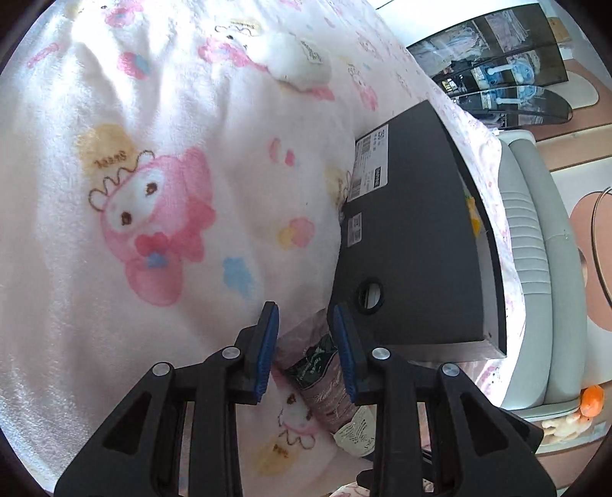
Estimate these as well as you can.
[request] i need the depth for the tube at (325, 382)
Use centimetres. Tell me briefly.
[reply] That's 11.8 centimeters.
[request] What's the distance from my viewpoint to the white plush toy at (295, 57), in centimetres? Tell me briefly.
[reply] Approximately 15.4 centimeters.
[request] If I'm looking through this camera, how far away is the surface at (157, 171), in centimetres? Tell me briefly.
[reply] 9.9 centimeters.
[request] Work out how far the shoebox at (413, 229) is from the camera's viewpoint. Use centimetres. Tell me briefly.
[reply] About 14.6 centimeters from the camera.
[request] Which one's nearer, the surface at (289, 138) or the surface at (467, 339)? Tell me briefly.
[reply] The closer one is the surface at (467, 339).
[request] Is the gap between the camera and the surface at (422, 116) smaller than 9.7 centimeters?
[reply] No.
